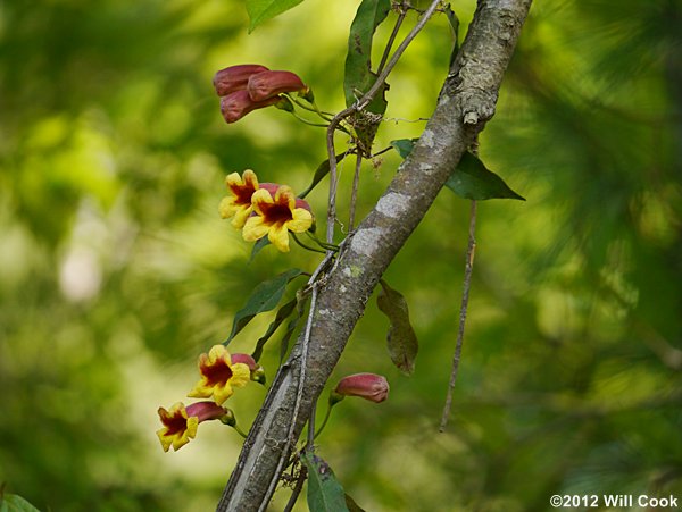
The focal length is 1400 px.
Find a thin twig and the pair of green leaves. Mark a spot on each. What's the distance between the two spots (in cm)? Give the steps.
Thin twig: at (462, 312), depth ≈ 82.2 cm
Pair of green leaves: at (467, 176), depth ≈ 79.8 cm
Difference in the image plane ≈ 7.9 cm
Depth difference = 82.2 - 79.8 = 2.4 cm
Total distance = √(difference in the image plane² + depth difference²) = √(7.9² + 2.4²) = 8.3 cm
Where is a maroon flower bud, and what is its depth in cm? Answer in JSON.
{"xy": [241, 105], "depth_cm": 84.7}
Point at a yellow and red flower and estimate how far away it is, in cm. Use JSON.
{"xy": [276, 217], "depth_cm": 78.5}
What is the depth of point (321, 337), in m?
0.752
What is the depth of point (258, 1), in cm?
80.6
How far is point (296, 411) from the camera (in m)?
0.743
